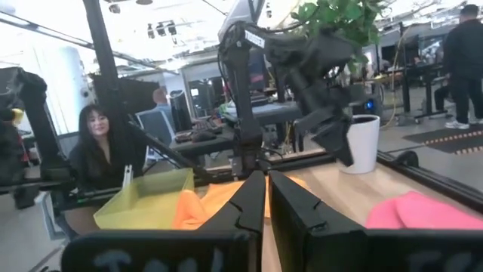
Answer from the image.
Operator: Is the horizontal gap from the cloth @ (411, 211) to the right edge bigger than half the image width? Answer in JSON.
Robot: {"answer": "no"}
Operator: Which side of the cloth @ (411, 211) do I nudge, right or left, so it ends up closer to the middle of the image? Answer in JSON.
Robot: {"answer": "right"}
